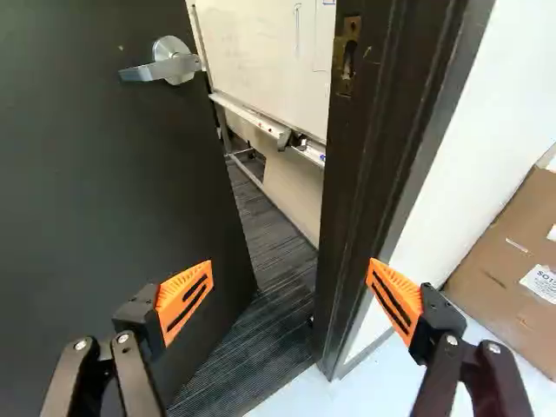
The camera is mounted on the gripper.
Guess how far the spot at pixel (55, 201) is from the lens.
0.339m
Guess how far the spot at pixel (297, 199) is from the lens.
1.360m
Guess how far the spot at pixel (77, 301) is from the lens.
0.415m
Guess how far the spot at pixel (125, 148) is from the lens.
0.401m
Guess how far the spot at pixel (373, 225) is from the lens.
0.294m
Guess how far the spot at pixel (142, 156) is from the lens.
0.432m
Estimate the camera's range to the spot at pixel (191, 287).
0.153m
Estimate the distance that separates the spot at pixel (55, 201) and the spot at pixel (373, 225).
0.515m
